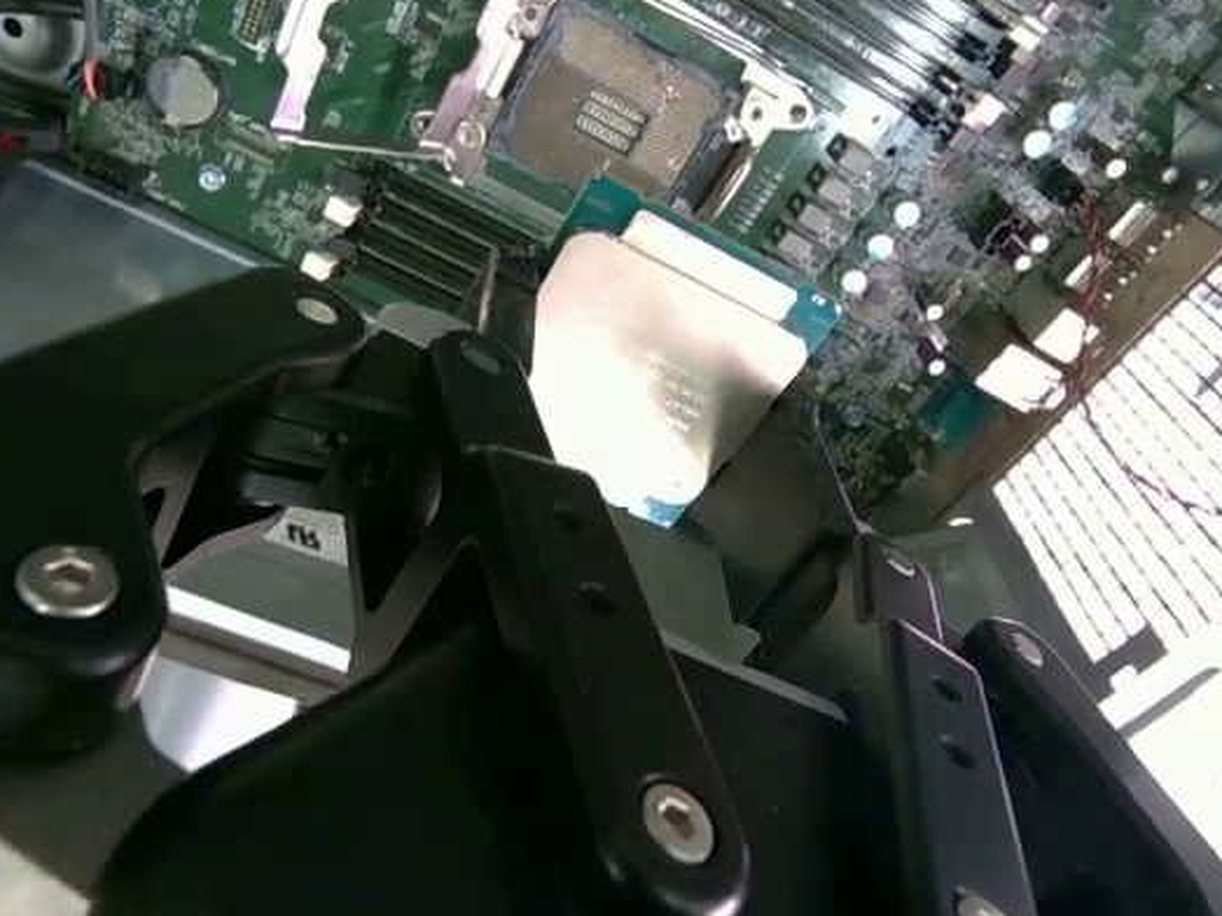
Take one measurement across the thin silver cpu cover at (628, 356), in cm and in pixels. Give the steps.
Physical span ≈ 4.2 cm
Opposite edges: (538, 307), (756, 425)
Span in the image = sqrt((756 - 538)^2 + (425 - 307)^2) = 248 px
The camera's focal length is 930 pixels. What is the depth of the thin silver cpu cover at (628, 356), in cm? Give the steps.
Depth = focal length * physical span / span in the image = 930 * 4.2 / 248 = 15.8 cm
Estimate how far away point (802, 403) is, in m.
0.152
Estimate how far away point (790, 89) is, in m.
0.265
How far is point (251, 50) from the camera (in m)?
0.263
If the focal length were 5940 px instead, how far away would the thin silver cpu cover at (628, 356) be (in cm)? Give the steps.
Depth = focal length * physical span / span in the image = 5940 * 4.2 / 248 = 100.6 cm
